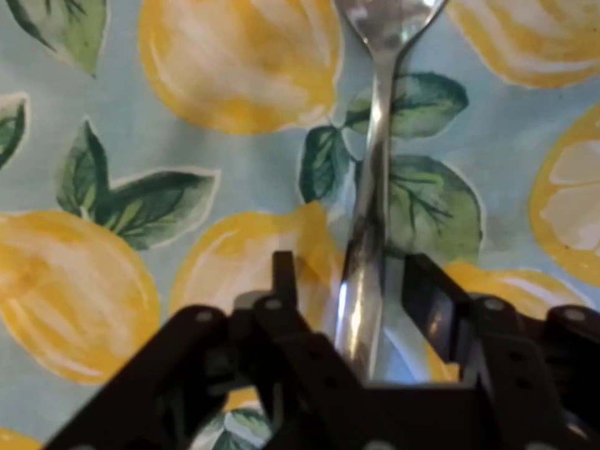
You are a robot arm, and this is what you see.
Euclidean the small slim silvery metal spoon @ <376, 162>–pixel <205, 175>:
62 mm
measured distance pixel <585, 121> to pixel <540, 235>:
40 mm
pixel <77, 147> depth (from camera):
170 mm
distance from camera to the small slim silvery metal spoon @ <376, 162>:
162 mm
point-to-point distance pixel <77, 147>–pixel <309, 138>:
88 mm
pixel <410, 57> z-depth:
156 mm
pixel <585, 121> z distance from camera:
157 mm
lens-to-pixel <540, 235> distance:
165 mm
